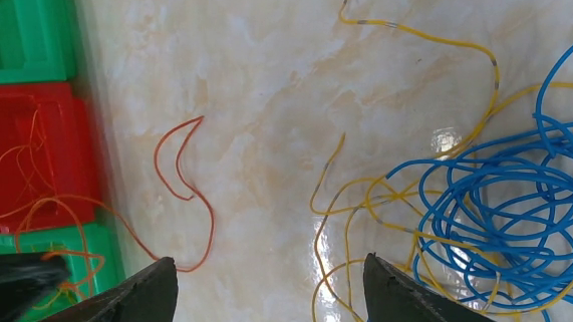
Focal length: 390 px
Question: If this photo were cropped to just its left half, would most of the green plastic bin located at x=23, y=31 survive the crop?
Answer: Yes

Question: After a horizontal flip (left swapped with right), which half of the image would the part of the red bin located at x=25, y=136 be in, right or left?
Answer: Right

